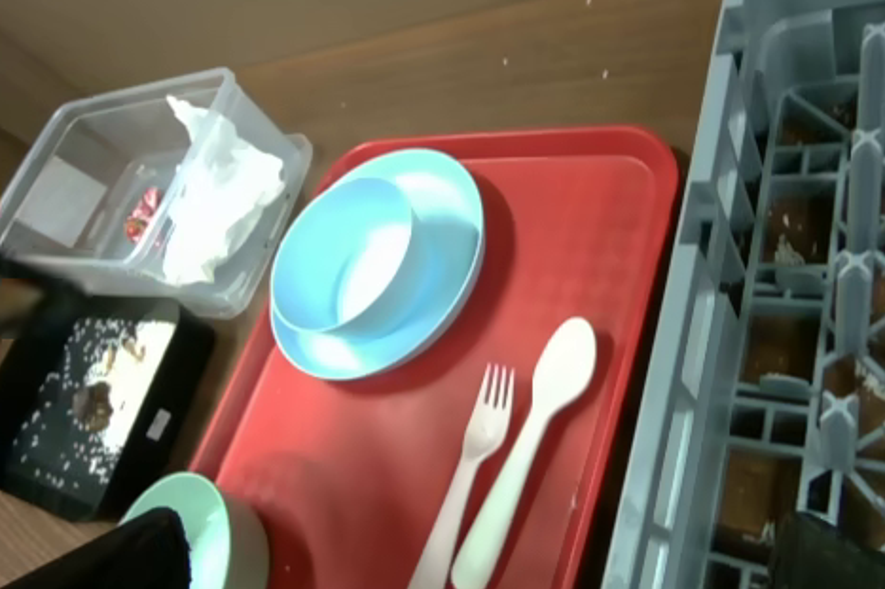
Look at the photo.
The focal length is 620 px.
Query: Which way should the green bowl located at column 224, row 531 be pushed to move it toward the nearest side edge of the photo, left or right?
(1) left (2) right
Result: (1)
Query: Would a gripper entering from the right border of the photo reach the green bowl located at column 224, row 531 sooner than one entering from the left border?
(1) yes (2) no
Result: (2)
